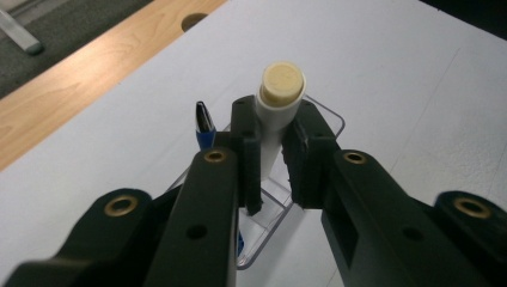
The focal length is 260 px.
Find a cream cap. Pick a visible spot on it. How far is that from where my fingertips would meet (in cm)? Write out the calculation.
Where the fingertips would meet: pixel (265, 132), depth ≈ 10.8 cm
Cream cap: pixel (282, 77), depth ≈ 8.5 cm
Ahead = object depth - fingertip depth = 8.5 - 10.8 = -2.3 cm
Right of the fingertips ≈ 0.5 cm
Down from the fingertips ≈ -1.7 cm
Straight-line distance = sqrt(ahead^2 + right^2 + down^2) = sqrt((-2.3)^2 + 0.5^2 + (-1.7)^2) = 2.9 cm
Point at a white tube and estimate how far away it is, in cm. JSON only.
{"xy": [280, 93], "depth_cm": 8.4}
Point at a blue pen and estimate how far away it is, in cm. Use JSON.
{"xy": [205, 127], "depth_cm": 13.8}
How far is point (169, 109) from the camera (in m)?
0.286
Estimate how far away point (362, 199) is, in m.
0.063
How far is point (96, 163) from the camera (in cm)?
25.5
